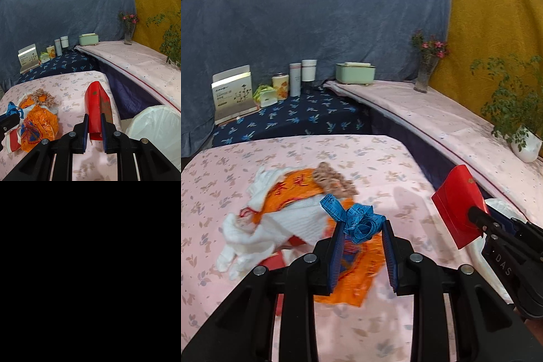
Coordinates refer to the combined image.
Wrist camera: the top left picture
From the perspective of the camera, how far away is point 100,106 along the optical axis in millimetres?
126

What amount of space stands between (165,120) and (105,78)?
318 millimetres

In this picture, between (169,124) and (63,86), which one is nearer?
(169,124)

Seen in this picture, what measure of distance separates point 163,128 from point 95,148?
28.0 cm

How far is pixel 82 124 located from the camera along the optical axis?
9.5 centimetres

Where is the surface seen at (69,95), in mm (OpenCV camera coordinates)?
(-81, 18, 336)

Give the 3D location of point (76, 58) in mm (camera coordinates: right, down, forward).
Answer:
(-124, -291, 770)

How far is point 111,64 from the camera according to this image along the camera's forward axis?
46.8 centimetres

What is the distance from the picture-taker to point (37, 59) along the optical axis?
2.613ft

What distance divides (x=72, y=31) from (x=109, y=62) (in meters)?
0.675

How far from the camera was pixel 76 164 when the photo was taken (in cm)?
15.1

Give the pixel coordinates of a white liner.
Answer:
[159, 132]

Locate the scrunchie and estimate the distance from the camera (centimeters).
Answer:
[41, 97], 25.2 centimeters

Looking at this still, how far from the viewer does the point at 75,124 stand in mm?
238

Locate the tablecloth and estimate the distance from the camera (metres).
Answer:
(71, 82), 0.401 metres

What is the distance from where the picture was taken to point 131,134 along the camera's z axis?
18.0 cm

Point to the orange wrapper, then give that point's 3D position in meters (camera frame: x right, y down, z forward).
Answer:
(40, 127), at (-0.113, 0.081, 0.166)

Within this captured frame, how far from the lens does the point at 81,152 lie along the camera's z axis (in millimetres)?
64

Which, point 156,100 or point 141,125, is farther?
point 156,100

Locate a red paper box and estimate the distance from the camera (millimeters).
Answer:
(97, 104), 126 millimeters

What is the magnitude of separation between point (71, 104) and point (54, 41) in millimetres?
835
